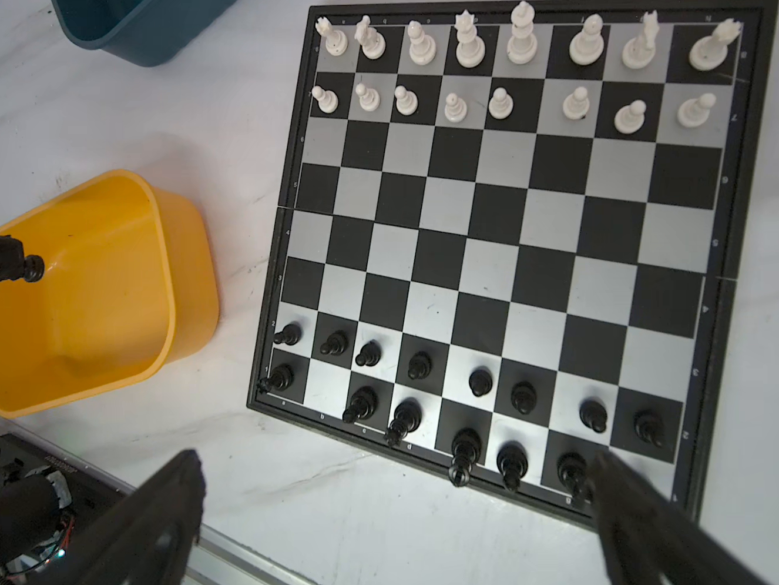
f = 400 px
Distance between end-effector fingertips and the chessboard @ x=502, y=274?
(1) 4.3 inches (2) 7.7 inches
Answer:
2
